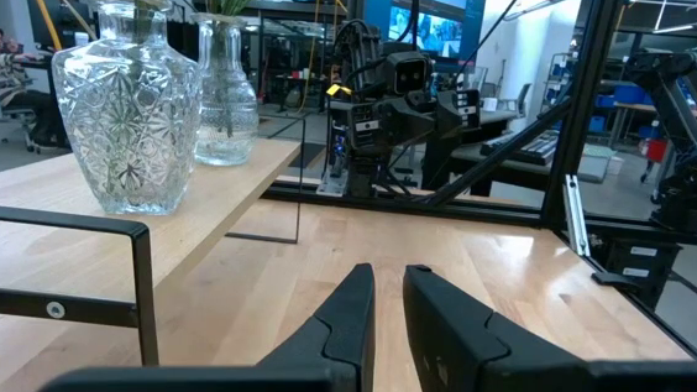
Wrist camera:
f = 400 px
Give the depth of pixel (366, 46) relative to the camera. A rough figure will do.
Somewhere near 68cm.
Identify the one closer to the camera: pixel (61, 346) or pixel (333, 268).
Pixel (61, 346) is in front.
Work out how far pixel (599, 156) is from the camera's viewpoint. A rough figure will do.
I'd estimate 118cm.
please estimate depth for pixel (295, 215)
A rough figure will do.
71cm from the camera.
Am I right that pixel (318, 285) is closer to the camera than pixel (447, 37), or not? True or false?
True.
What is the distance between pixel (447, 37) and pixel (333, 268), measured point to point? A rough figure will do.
Somewhere around 130cm.
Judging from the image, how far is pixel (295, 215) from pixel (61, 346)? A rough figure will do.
The distance is about 41cm.
